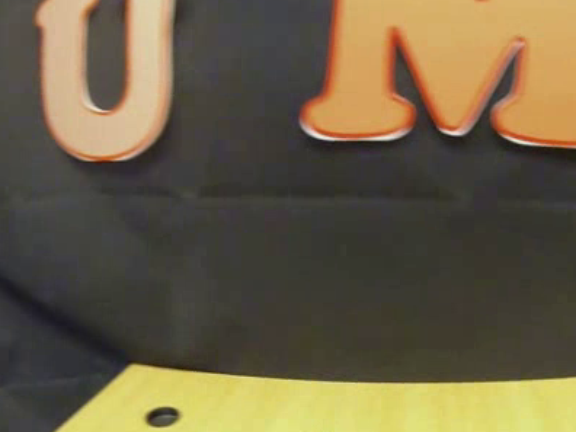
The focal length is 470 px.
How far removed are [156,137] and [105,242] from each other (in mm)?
209

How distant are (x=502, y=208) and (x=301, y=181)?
248mm

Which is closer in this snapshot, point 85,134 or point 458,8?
point 458,8

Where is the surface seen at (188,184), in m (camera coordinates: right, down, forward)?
(-0.139, -0.050, 0.630)

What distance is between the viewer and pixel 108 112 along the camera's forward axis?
0.617 m

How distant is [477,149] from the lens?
0.501 meters

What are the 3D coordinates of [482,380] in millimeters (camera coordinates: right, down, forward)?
(270, 273, 590)

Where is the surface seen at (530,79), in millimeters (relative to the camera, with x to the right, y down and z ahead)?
(259, -183, 452)

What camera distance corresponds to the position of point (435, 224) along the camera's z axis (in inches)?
21.38

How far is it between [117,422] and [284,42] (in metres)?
0.629

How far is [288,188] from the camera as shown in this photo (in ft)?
1.902

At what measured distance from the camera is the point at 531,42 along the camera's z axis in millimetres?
438

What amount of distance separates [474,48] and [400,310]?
0.385 metres

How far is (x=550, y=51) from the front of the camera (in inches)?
17.08

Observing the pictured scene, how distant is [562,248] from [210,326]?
523mm

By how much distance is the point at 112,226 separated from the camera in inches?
27.06

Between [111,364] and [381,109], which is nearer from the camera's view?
[381,109]

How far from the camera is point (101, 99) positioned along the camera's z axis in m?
0.616

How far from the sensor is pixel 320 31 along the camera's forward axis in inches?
19.89

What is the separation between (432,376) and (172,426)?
393 millimetres
